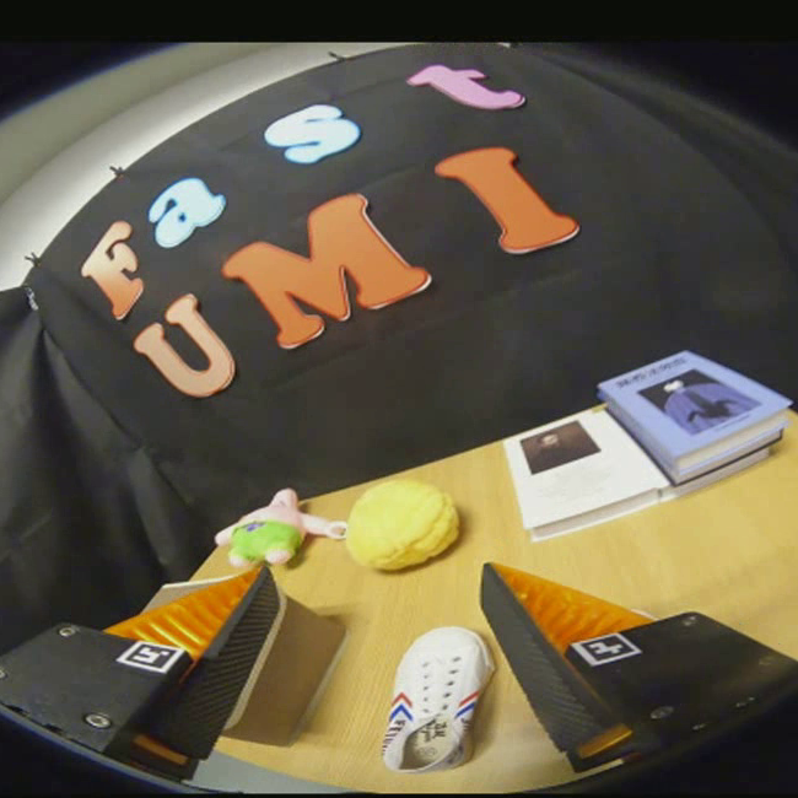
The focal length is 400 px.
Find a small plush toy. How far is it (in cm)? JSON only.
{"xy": [264, 537], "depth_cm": 61.9}
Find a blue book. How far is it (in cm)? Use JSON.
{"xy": [701, 414], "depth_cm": 32.7}
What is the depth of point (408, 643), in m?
0.364
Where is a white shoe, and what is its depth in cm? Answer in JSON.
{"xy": [445, 668], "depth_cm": 26.9}
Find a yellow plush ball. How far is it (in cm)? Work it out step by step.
Pixel: (400, 515)
Opposite edges: (345, 539), (453, 507)
Apparent size = sqrt((453 - 345)^2 + (539 - 507)^2) = 113 px
Physical size: about 13.9 cm
Depth = focal length * physical size / apparent size = 400 * 13.9 / 113 = 49.2 cm
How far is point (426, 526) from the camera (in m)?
0.453
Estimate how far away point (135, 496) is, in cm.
104.9
